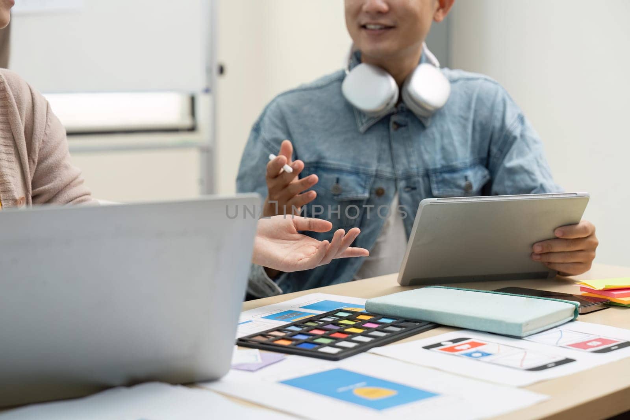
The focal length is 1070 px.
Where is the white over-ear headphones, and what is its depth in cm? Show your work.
Location: (386, 87)
Edges: (341, 89), (450, 87)
Size in pixels = √((450 - 341)² + (89 - 87)²) = 109 px
True size ≈ 17.5 cm
Distance = focal length × true size / size in pixels = 1070 × 17.5 / 109 = 171.8 cm
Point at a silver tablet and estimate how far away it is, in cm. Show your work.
Location: (485, 236)
Edges: (404, 259), (583, 211)
Size in pixels = √((583 - 404)² + (259 - 211)²) = 185 px
True size ≈ 24.0 cm
Distance = focal length × true size / size in pixels = 1070 × 24.0 / 185 = 138.8 cm
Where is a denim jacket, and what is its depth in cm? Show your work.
Location: (390, 161)
Edges: (239, 189), (536, 133)
Size in pixels = √((536 - 239)² + (189 - 133)²) = 302 px
True size ≈ 49.4 cm
Distance = focal length × true size / size in pixels = 1070 × 49.4 / 302 = 175.0 cm
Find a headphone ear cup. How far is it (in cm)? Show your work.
Location: (426, 90)
Edges: (416, 114), (434, 66)
Size in pixels = √((434 - 416)² + (114 - 66)²) = 51 px
True size ≈ 8.4 cm
Distance = focal length × true size / size in pixels = 1070 × 8.4 / 51 = 176.2 cm
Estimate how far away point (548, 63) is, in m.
2.17
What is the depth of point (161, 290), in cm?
98.8
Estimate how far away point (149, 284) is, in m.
0.98
